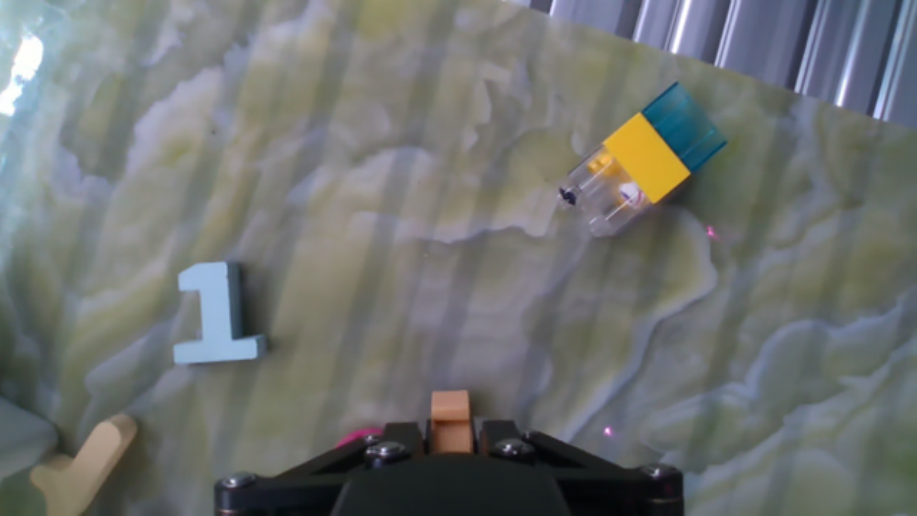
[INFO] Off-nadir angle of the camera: 3 degrees
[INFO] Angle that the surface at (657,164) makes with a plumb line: 86 degrees
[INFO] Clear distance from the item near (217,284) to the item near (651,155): 133mm
